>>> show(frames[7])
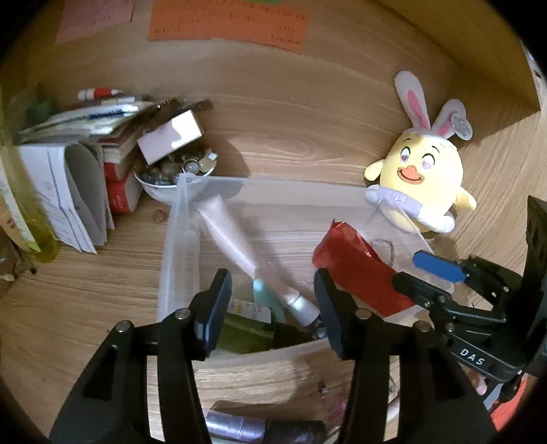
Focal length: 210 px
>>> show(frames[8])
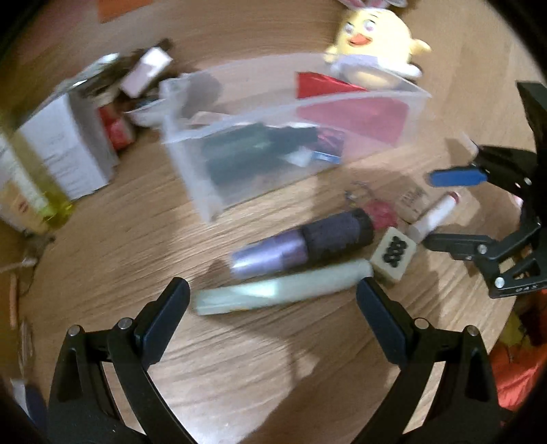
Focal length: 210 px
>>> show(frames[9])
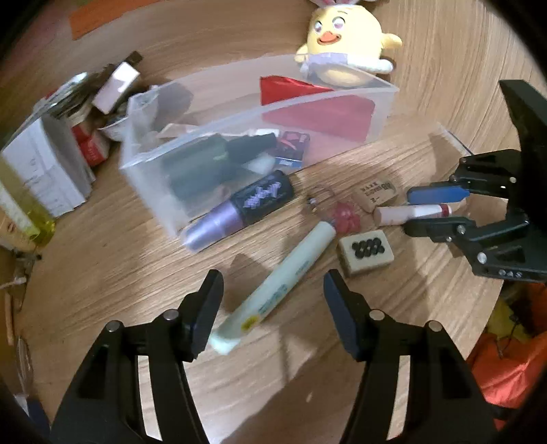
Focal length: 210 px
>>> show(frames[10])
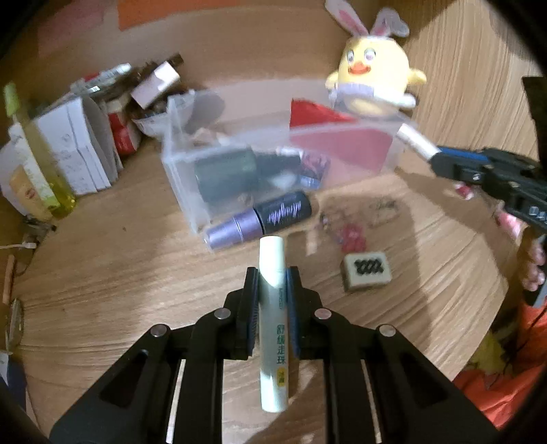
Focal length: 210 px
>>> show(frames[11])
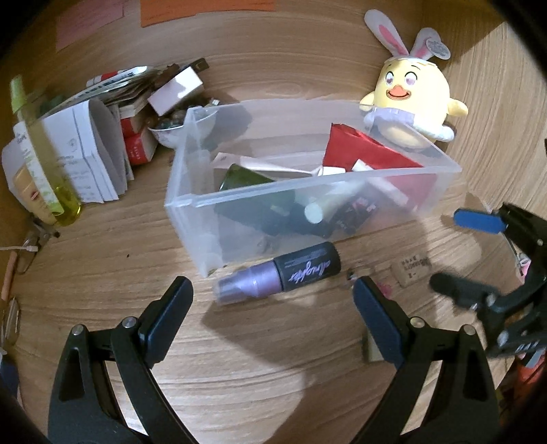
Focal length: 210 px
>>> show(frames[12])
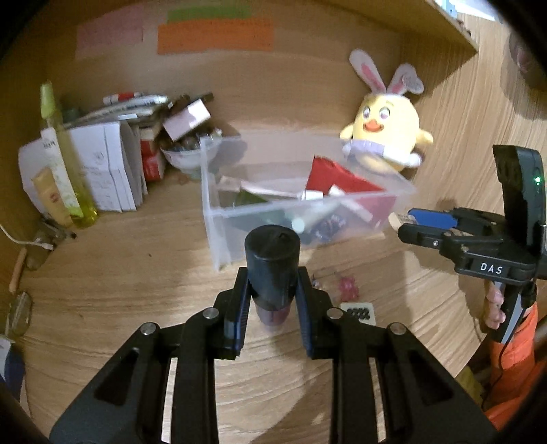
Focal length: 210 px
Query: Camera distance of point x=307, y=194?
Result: 288 millimetres.
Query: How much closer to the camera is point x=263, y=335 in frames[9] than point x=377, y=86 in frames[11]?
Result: 180 millimetres.
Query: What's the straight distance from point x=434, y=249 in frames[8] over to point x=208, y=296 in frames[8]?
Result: 164 millimetres.
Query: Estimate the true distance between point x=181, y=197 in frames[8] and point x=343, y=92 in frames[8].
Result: 197 millimetres.
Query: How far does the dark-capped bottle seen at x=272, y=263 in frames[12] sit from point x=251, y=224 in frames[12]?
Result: 96 millimetres.
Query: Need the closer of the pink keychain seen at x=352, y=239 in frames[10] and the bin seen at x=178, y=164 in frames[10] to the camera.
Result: The bin.
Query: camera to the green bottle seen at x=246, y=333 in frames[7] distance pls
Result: 116 millimetres.
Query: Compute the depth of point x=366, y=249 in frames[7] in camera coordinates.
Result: 192 millimetres.
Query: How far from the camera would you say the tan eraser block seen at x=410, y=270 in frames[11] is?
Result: 149 millimetres.
